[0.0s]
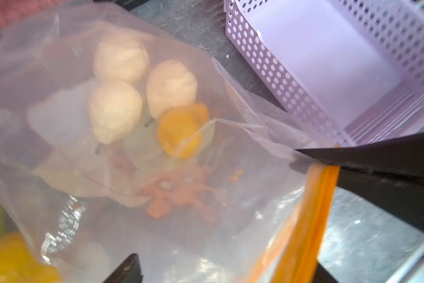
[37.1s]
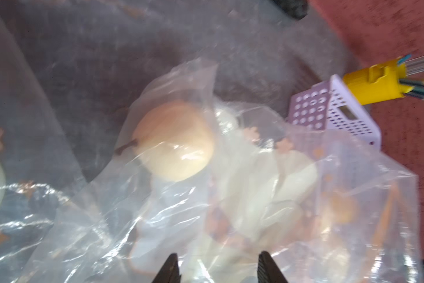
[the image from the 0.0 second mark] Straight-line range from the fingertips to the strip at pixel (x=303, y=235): 42 mm.
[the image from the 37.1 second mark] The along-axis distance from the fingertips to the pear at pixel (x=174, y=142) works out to 88 mm.
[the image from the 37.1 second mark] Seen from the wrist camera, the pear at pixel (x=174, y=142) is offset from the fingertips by 38 mm left.
